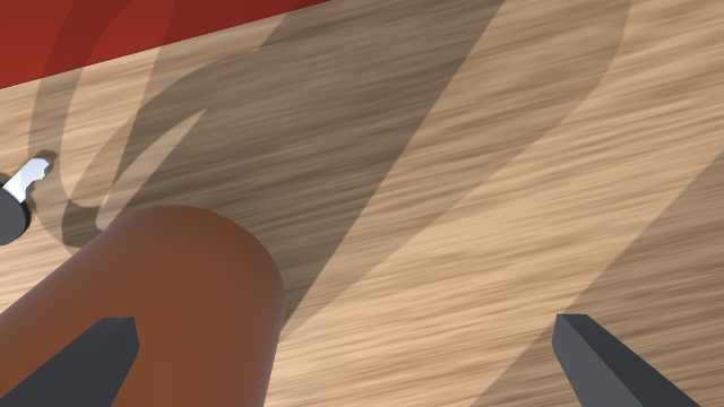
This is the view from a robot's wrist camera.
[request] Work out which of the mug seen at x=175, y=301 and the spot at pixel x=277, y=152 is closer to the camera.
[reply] the mug seen at x=175, y=301
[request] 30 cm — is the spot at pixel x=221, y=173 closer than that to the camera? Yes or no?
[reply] yes
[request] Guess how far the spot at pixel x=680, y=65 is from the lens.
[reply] about 16.5 cm
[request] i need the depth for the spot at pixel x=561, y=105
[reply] about 16.9 cm
